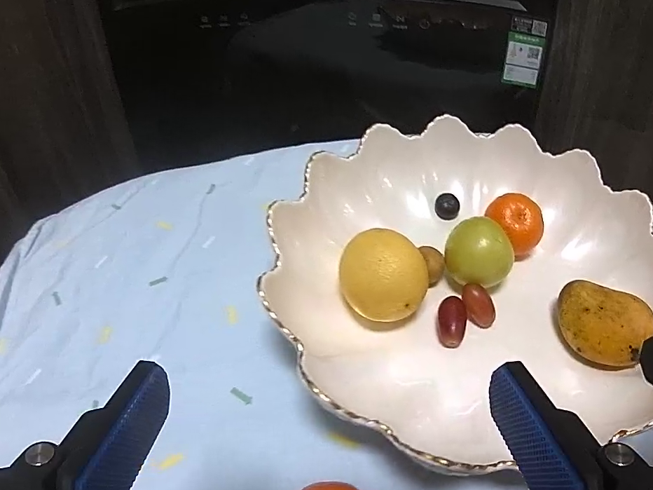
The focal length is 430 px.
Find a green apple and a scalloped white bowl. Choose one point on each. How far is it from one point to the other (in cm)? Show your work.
Green apple: pixel (480, 249), depth ≈ 26.6 cm
Scalloped white bowl: pixel (390, 379), depth ≈ 24.5 cm
Difference across the image ≈ 9.8 cm
Depth difference = 26.6 − 24.5 = 2.1 cm
Straight-line distance = √(difference across the image² + depth difference²) = √(9.8² + 2.1²) = 10.0 cm
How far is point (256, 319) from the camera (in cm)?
29.1
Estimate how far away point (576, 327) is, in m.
0.238
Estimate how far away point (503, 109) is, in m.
0.484
